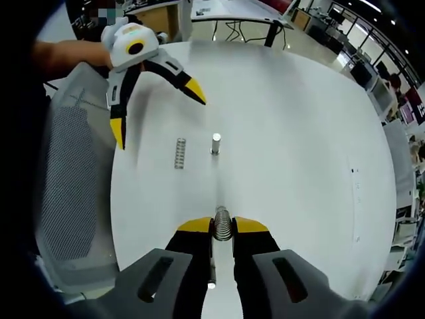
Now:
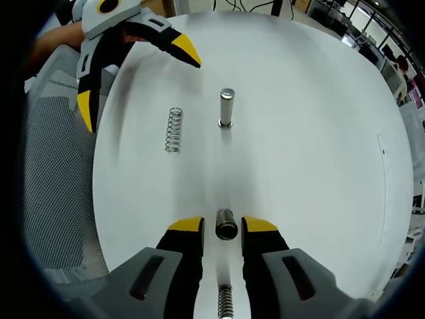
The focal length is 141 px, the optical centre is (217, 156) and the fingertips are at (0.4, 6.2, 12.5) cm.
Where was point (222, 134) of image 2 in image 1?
[212, 159]
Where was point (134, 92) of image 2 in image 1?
[148, 118]
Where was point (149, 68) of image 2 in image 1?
[160, 96]
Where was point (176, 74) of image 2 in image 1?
[183, 105]
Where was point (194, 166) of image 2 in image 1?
[195, 180]
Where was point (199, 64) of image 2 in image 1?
[205, 103]
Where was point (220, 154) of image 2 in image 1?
[213, 173]
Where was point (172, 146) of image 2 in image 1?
[179, 165]
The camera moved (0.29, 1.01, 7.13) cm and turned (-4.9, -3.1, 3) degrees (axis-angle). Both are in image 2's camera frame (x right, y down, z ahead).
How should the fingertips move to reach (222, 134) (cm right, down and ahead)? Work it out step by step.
Match in image 1: (212, 159)
Lens distortion: small
Corrected for the turn = (212, 159) rotated by (4.9, 3.1, -3) degrees = (219, 147)
Shift in y = 147 - 134 = 13 px
Pixels from centre = 147 - 156 = -9 px
Depth = (focal length * move down - pixels from centre * move ahead) / shift = (141 * 1.01 - (-9) * 7.13) / 13 = (142.41 - (-64.17)) / 13 = 206.58 / 13 = 15.9 cm
Right of the camera = (x - centre x) * depth / focal length = (222 - 217) * 15.9 / 141 = 0.6 cm
Down from the camera = (y - centre y) * depth / focal length = (134 - 156) * 15.9 / 141 = -2.5 cm
From the fingertips = (right, down, depth) - fingertips = (0.6, -2.5, 15.9) - (0.4, 6.2, 12.5) = (0.2, -8.7, 3.4) cm
Between the fingers? no
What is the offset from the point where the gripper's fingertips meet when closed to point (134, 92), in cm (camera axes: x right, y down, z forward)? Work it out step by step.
Match in image 1: (148, 118)
Lens distortion: too large to triangulate
Depth ≈ 18.0 cm
Right of the camera ≈ -13.4 cm
Down from the camera ≈ -10.2 cm
From the fingertips = (right, down, depth) - fingertips = (-13.4, -10.2, 18.0) - (0.4, 6.2, 12.5) = (-13.8, -16.4, 5.5) cm
Between the fingers? no
